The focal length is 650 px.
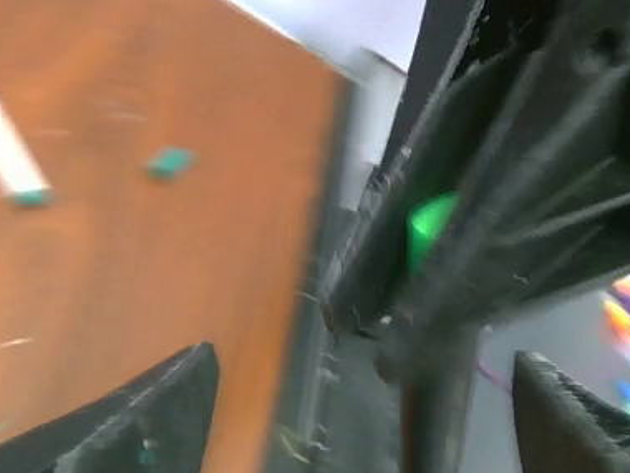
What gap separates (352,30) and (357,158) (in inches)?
7.67

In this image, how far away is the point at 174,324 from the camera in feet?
1.461

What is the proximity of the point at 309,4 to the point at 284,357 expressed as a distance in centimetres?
44.6

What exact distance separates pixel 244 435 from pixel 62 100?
0.280 m

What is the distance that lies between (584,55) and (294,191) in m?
0.463

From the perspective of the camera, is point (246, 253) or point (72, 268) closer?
point (72, 268)

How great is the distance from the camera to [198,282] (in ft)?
1.556

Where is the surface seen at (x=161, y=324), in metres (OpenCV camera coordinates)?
(-0.100, 0.058, 0.440)

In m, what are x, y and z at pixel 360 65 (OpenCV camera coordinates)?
(0.056, -0.205, 0.782)

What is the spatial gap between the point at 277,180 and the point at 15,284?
0.238m

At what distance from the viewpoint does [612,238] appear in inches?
6.01

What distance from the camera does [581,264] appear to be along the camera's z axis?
5.82 inches

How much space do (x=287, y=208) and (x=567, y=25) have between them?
44.7 centimetres

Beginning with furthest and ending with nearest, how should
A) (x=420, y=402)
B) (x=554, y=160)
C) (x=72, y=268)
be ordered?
(x=72, y=268) → (x=420, y=402) → (x=554, y=160)

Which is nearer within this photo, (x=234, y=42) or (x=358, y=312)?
(x=358, y=312)

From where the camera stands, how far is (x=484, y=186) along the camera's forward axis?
13.6cm

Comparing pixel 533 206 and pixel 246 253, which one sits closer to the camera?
pixel 533 206

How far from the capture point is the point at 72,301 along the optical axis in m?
0.418

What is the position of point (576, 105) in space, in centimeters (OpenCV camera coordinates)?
(5.2, -2.6, 12.4)

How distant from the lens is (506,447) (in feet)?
1.743

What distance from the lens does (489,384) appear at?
562 millimetres

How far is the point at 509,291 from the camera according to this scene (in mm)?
129

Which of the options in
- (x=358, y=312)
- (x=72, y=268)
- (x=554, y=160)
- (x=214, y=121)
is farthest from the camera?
(x=214, y=121)
